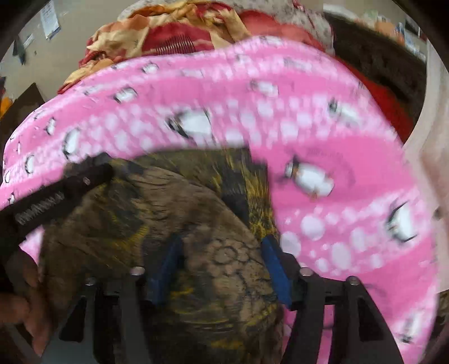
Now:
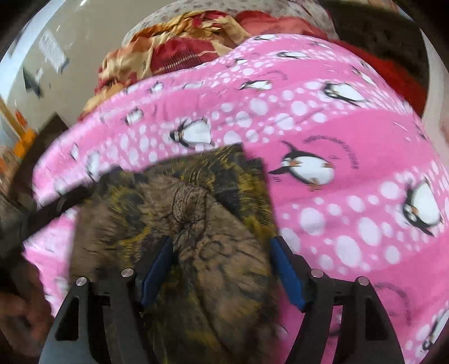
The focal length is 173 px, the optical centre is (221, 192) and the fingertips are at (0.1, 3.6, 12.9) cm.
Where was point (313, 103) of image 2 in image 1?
[318, 116]
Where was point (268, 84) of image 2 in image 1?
[275, 89]
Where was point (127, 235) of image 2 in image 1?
[120, 234]
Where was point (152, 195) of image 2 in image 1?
[150, 191]
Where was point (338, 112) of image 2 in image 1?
[340, 129]
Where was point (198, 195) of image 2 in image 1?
[205, 197]
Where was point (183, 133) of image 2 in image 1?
[181, 123]
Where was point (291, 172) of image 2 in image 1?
[294, 180]
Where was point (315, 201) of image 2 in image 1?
[315, 209]
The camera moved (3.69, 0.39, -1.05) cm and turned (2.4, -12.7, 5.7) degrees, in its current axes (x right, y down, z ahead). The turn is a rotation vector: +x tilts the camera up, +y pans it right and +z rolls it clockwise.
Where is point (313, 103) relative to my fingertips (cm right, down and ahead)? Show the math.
In image 1: (318, 116)
Lens distortion: noticeable, but triangulation still works here
With the camera's turn undone = (318, 116) rotated by (-2.4, 12.7, -5.7) degrees = (364, 100)
Disparity in x = 364 - 313 = 51 px
Pixels from centre = 364 - 221 = 143 px
Depth = (focal length × move right - pixels from centre × move ahead) / disparity = (173 × 3.69 - 143 × (-1.05)) / 51 = (638.37 - (-150.15)) / 51 = 788.52 / 51 = 15.5 cm
Right of the camera ≈ 10.3 cm
Down from the camera ≈ -10.0 cm
From the fingertips = (right, down, depth) - fingertips = (10.3, -10.0, 15.5) - (0.1, 3.6, 12.9) = (10.2, -13.6, 2.6) cm
Between the fingers? no
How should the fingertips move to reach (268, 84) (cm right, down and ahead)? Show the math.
In image 1: (275, 89)
Lens distortion: noticeable, but triangulation still works here
With the camera's turn undone = (275, 89) rotated by (-2.4, 12.7, -5.7) degrees = (307, 83)
Disparity in x = 307 - 268 = 39 px
Pixels from centre = 307 - 221 = 86 px
Depth = (focal length × move right - pixels from centre × move ahead) / disparity = (173 × 3.69 - 86 × (-1.05)) / 39 = (638.37 - (-90.3)) / 39 = 728.67 / 39 = 18.7 cm
Right of the camera ≈ 6.2 cm
Down from the camera ≈ -14.2 cm
From the fingertips = (right, down, depth) - fingertips = (6.2, -14.2, 18.7) - (0.1, 3.6, 12.9) = (6.1, -17.8, 5.8) cm
Between the fingers? no
